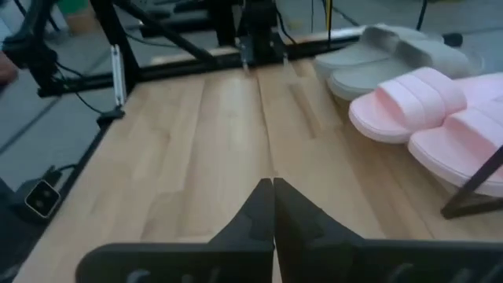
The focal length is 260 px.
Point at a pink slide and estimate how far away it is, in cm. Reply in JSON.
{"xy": [407, 106], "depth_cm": 31.2}
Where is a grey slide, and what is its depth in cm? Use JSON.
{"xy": [354, 82], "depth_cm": 40.9}
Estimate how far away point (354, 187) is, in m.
0.337
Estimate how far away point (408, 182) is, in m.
0.332
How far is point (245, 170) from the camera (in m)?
0.388
